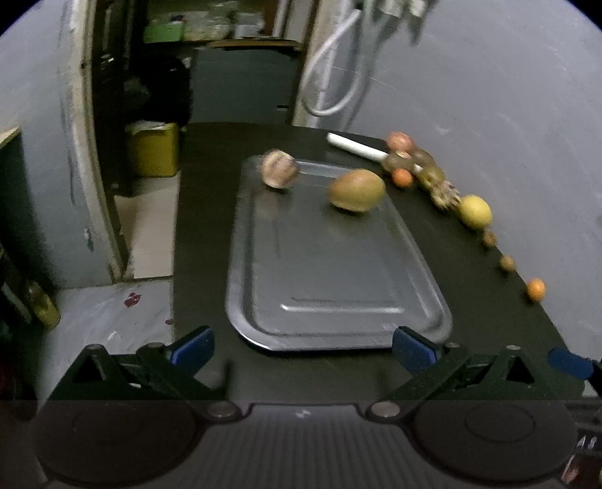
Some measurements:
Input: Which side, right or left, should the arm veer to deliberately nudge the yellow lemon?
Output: right
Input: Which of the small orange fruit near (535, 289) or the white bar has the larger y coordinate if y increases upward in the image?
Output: the white bar
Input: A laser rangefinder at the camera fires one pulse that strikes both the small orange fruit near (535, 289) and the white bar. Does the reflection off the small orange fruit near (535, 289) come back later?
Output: no
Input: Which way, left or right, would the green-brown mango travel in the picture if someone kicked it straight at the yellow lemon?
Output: right
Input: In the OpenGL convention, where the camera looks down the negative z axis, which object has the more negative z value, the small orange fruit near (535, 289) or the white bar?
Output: the white bar
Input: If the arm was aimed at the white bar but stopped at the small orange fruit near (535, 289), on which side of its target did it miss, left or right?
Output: right
